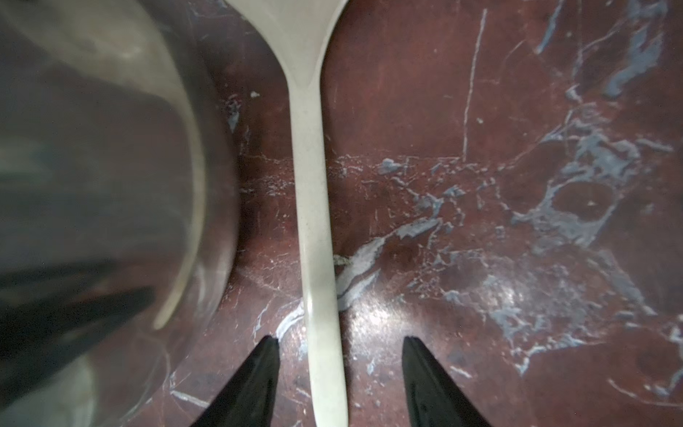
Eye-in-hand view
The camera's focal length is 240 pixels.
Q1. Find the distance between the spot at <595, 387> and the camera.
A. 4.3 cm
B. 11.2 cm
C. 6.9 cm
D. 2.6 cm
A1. B

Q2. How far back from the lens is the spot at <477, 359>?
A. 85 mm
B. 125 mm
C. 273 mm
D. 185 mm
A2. B

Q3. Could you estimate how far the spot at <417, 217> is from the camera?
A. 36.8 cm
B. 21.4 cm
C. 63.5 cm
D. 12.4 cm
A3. D

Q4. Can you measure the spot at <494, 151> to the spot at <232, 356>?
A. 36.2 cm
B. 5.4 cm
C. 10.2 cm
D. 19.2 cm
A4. D

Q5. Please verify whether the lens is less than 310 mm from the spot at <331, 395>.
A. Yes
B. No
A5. A

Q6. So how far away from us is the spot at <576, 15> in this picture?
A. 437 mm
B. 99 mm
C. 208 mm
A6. B

